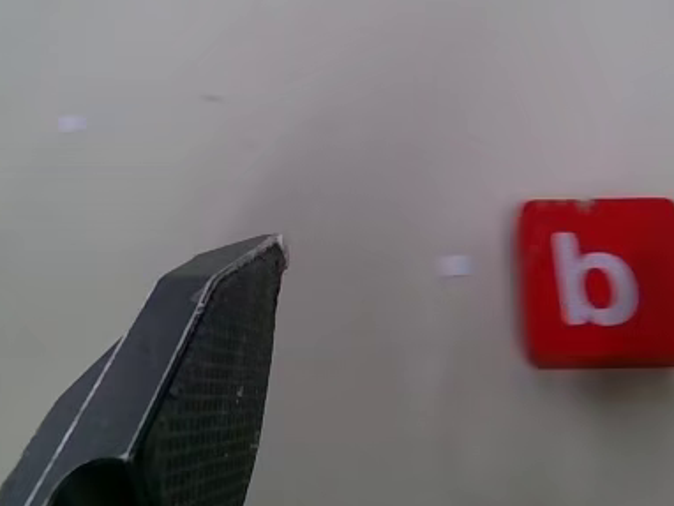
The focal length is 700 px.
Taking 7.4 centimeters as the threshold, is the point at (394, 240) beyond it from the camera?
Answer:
Yes.
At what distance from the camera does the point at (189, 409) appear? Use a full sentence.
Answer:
The distance between the lens and the point at (189, 409) is 6.8 centimeters.
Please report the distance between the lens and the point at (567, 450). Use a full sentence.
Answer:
The distance between the camera and the point at (567, 450) comes out to 11.1 centimeters.
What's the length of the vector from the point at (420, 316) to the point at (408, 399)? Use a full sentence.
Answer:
From the point at (420, 316) to the point at (408, 399) it is 1.5 centimeters.
